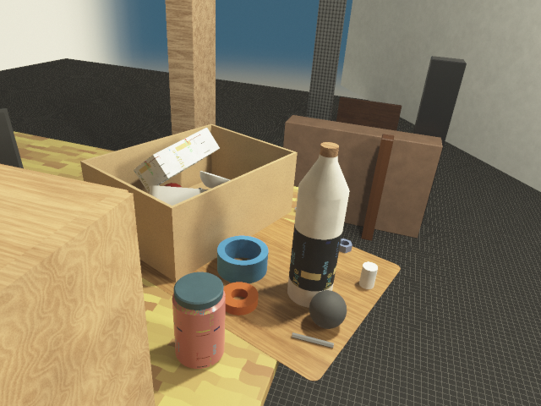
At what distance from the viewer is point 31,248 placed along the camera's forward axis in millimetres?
215

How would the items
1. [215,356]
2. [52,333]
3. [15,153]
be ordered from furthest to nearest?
[15,153] > [215,356] > [52,333]

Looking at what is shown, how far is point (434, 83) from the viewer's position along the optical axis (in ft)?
6.819

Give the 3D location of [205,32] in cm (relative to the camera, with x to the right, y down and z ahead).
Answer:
(-31.8, -83.8, 203.0)

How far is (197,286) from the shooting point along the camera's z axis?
614 mm

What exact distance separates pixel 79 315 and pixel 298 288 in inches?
22.19

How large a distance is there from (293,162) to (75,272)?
2.723 ft

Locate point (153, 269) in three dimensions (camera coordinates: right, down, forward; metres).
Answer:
(-0.243, 0.138, 0.857)

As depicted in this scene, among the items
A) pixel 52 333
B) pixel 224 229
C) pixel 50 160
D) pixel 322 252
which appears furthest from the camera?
pixel 50 160

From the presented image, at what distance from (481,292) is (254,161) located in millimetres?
1395

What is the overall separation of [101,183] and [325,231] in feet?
1.620

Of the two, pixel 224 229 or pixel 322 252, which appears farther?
pixel 224 229

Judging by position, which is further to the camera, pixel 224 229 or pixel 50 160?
pixel 50 160

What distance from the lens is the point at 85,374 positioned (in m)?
0.262

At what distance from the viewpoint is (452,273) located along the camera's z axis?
6.648ft

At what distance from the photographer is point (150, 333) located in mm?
705

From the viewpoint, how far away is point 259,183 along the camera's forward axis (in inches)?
37.16

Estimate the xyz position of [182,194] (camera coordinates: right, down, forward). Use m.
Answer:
(-0.195, -0.018, 0.911)

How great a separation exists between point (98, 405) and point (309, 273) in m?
0.503

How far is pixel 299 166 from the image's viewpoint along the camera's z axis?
2318 mm

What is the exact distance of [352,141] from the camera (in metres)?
2.165

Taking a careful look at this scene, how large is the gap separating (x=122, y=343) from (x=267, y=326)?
46.4 cm

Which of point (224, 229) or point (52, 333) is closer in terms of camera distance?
point (52, 333)
